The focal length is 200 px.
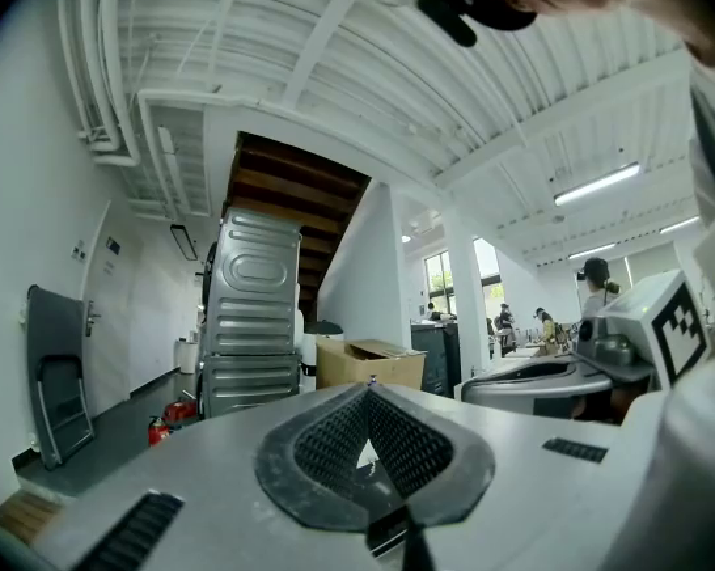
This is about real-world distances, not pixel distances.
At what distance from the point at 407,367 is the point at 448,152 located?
1933 millimetres

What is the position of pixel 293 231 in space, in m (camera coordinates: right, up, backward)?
(-0.399, 0.342, -1.189)

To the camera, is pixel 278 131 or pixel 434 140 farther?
pixel 434 140

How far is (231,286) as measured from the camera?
929mm

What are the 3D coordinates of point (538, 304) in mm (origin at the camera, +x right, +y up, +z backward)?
(5089, -514, -4329)

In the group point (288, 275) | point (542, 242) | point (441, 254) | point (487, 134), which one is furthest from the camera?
point (441, 254)

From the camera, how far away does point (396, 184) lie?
1.734 m

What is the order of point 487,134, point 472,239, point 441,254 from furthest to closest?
1. point 441,254
2. point 472,239
3. point 487,134

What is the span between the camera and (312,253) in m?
2.287

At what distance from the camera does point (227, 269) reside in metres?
0.932

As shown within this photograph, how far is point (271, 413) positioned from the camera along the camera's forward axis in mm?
74

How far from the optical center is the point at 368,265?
1.870 metres

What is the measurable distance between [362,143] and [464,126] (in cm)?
90.9

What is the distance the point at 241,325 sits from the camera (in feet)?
3.021

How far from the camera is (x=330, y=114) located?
120.5 cm

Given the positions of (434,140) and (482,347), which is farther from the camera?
(482,347)

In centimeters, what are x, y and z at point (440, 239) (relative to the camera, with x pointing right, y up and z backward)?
(233.7, 132.3, -523.0)

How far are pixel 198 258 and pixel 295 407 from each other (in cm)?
441.3

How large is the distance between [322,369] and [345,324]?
0.932 metres

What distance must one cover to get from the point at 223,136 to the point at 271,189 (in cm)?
59.1

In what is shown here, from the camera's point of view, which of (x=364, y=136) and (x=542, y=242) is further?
(x=542, y=242)

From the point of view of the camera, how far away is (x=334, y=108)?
1.193 meters

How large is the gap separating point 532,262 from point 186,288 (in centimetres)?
866.9
